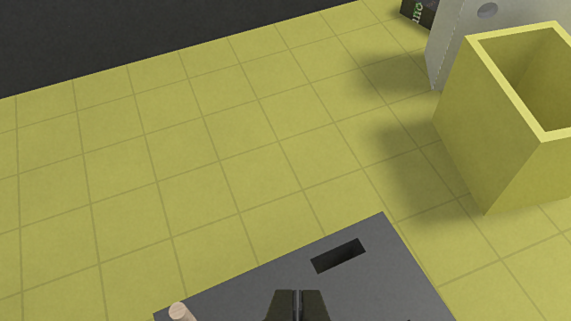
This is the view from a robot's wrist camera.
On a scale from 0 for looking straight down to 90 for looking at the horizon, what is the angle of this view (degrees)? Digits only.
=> 35
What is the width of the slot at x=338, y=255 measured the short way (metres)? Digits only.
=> 0.01
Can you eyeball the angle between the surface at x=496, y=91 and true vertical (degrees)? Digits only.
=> 0
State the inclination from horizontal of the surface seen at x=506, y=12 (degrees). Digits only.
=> 90
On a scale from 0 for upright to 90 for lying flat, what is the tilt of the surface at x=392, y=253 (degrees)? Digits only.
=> 90
